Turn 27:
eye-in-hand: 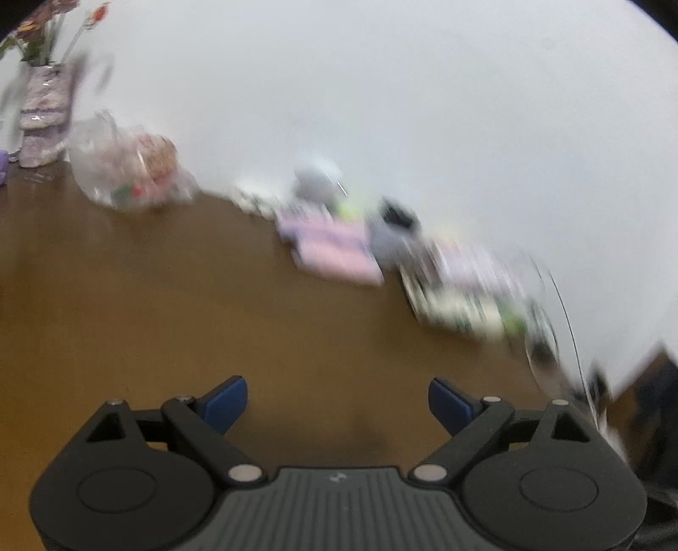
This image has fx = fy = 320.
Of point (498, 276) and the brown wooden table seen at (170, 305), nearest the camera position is the brown wooden table seen at (170, 305).
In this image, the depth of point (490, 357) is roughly forty centimetres.
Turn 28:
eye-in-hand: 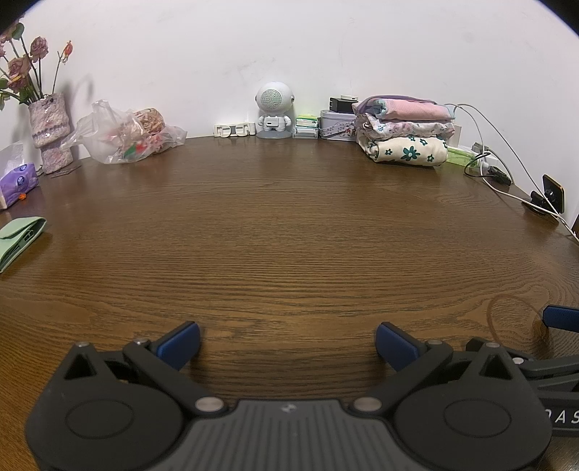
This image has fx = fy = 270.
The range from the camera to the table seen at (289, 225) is twenty-five centimetres.
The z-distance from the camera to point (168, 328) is sixteen centimetres.
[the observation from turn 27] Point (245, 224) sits forty-six centimetres from the camera.
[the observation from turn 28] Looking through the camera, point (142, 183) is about thirty-six centimetres away.
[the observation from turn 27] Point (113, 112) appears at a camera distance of forty-three centimetres.
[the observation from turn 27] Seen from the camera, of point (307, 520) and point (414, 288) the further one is point (414, 288).
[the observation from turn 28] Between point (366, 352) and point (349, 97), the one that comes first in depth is point (366, 352).
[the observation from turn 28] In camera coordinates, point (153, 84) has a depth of fifty-one centimetres.
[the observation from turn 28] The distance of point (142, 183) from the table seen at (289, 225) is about twenty-seven centimetres.
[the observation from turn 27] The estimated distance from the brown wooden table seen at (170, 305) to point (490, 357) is forty centimetres.
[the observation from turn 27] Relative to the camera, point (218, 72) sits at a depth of forty-two centimetres.
